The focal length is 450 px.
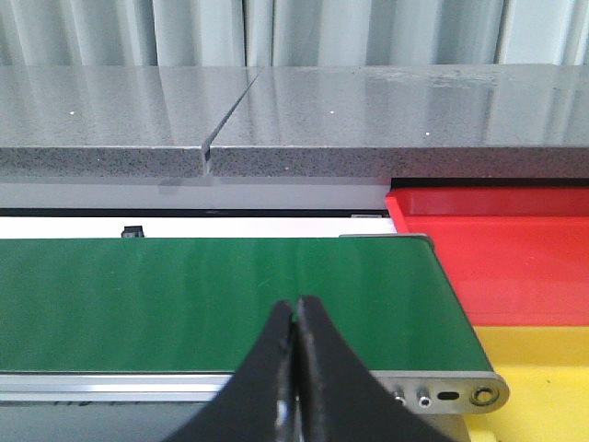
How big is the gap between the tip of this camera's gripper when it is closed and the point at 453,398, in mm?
173

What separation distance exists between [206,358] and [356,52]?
98.3 cm

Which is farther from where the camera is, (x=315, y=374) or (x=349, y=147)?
(x=349, y=147)

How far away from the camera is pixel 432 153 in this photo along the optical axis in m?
0.516

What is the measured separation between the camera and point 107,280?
33.4 centimetres

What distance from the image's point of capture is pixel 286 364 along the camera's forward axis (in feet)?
0.271

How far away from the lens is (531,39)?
1.046 m

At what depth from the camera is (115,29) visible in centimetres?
111.6

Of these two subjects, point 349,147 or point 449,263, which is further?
point 349,147

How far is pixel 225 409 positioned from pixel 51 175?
566 millimetres

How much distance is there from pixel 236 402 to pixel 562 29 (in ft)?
3.988

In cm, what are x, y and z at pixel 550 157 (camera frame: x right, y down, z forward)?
(29.0, -6.0, 51.2)

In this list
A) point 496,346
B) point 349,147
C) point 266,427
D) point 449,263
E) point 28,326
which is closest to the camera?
point 266,427

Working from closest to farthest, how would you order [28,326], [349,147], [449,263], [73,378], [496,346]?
[73,378]
[28,326]
[496,346]
[449,263]
[349,147]

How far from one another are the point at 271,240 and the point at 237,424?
316 mm

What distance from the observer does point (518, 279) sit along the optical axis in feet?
1.443

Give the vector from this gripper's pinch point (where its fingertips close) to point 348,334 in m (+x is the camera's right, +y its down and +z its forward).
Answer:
(0.031, 0.044, 0.161)

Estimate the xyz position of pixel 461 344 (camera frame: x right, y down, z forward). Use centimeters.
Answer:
(10.0, 7.9, 26.8)

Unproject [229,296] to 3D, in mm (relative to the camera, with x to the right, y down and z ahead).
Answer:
(-43, 60, 313)

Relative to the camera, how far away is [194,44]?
111.2cm

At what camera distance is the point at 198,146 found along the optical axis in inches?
20.74

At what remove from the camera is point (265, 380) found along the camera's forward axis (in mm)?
76

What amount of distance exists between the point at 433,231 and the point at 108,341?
0.378 m

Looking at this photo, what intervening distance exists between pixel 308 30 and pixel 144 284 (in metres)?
0.921

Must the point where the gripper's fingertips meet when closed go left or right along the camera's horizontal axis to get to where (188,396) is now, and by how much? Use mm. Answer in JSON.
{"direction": "left", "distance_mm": 61}

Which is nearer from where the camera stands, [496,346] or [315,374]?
[315,374]

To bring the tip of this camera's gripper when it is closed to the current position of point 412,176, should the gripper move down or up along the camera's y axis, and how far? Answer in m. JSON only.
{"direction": "up", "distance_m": 0.072}
